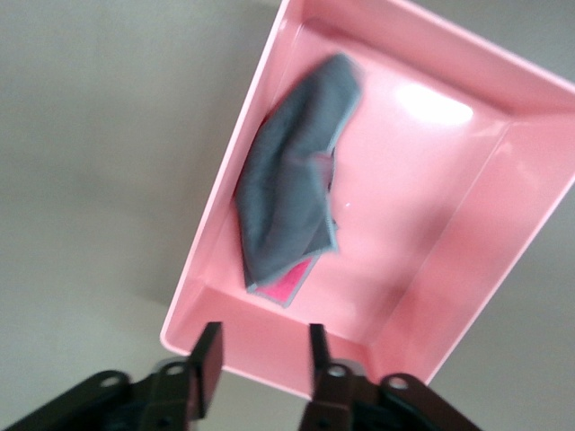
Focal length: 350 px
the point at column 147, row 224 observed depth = 37.9cm
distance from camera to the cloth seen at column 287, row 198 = 33.9cm
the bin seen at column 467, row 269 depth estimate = 31.1cm
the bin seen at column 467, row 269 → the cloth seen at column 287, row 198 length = 17.7cm
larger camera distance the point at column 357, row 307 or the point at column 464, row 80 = the point at column 357, row 307
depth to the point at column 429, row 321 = 33.6cm
